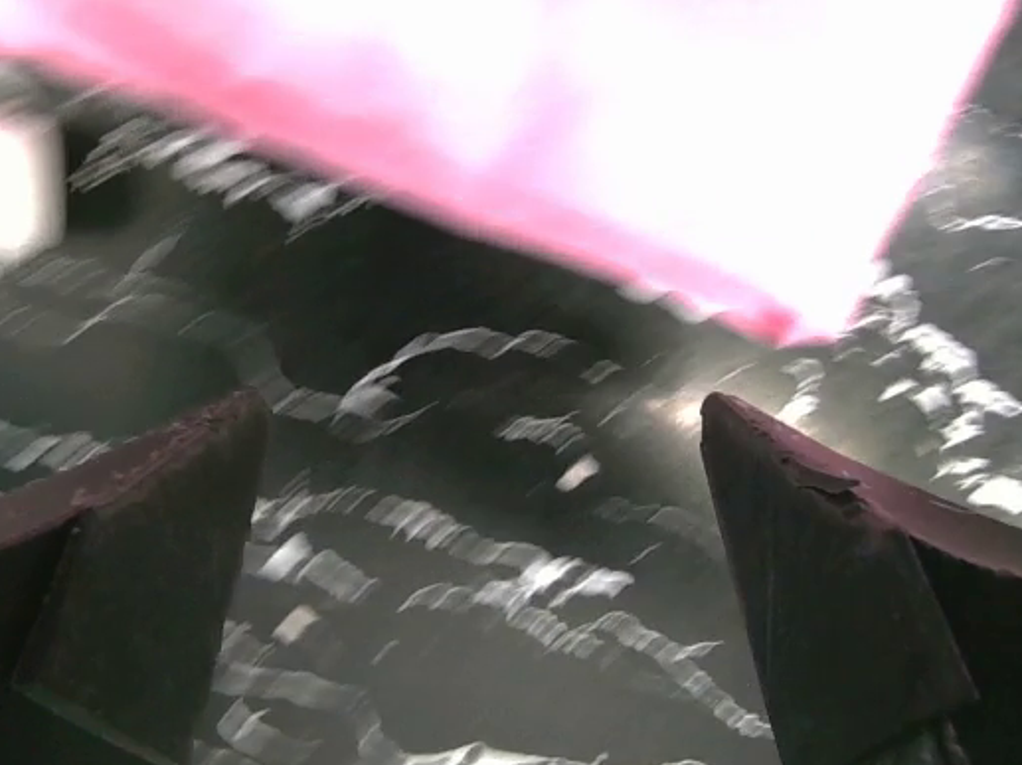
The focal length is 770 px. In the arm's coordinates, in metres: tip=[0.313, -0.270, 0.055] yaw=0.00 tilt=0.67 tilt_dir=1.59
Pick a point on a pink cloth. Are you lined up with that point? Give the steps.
Pink cloth: pixel (663, 58)
Where the gripper would land if lowered vertically: (492, 350)
Error right in the image ≈ 0.039 m
Error up in the image ≈ 0.070 m
Image right, in the arm's axes = (cos(yaw), sin(yaw)) = (cos(0.00), sin(0.00)) = (1.000, 0.000)
Image up, in the arm's axes = (-sin(yaw), cos(yaw)) = (0.000, 1.000)
Move = error right × image right + error up × image up = 0.039 × (1.000, 0.000) + 0.070 × (0.000, 1.000) = (0.039, 0.070) m
Target = tip + move = (0.313, -0.270) + (0.039, 0.070) = (0.352, -0.200) m
Distance to move = √(0.039² + 0.070²) = 0.080 m
Lined up (within 0.02 m)? 0.080 ≥ 0.02, so no
